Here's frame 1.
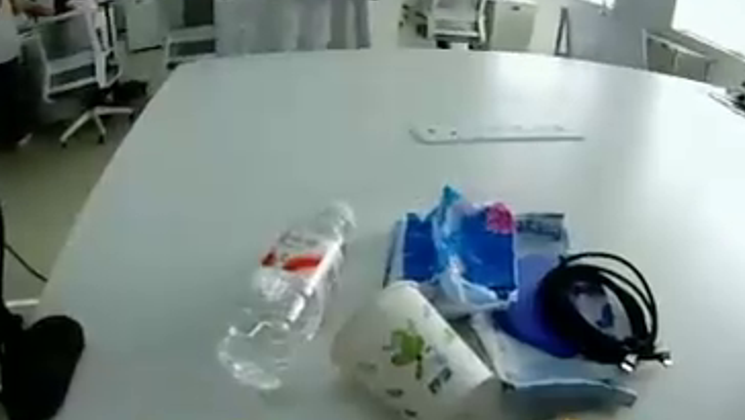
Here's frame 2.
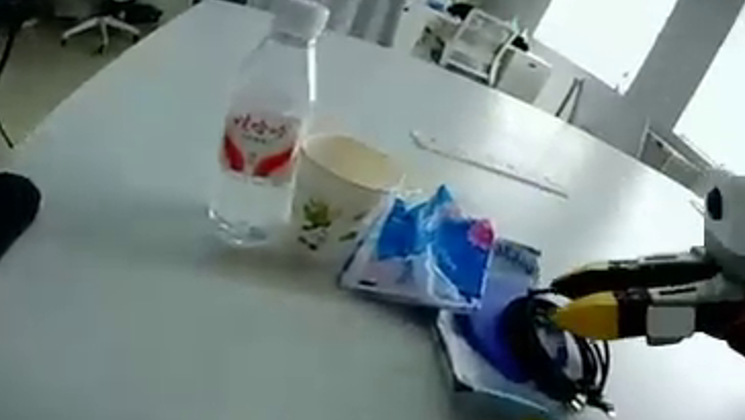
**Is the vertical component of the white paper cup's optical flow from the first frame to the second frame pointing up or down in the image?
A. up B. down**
A. up

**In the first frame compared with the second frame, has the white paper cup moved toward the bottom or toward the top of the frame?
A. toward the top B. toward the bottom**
B. toward the bottom

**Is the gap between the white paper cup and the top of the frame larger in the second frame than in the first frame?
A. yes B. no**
B. no

